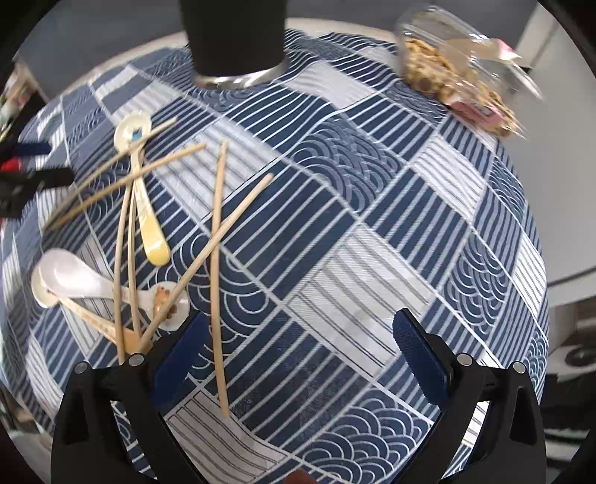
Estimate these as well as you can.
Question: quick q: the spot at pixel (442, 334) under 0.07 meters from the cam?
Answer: no

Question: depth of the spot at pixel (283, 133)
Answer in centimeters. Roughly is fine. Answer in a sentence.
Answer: The z-distance from the camera to the spot at pixel (283, 133) is 17 centimeters.

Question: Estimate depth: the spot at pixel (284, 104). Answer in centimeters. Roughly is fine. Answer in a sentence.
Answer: From the lens, the spot at pixel (284, 104) is about 18 centimeters away.

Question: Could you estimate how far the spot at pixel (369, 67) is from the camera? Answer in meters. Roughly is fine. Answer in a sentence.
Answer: Along the camera's viewing axis, the spot at pixel (369, 67) is 0.21 meters out.

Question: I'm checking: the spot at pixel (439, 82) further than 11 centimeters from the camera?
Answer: yes

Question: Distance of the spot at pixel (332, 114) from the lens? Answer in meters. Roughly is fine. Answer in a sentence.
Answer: From where the picture was taken, the spot at pixel (332, 114) is about 0.18 meters away.

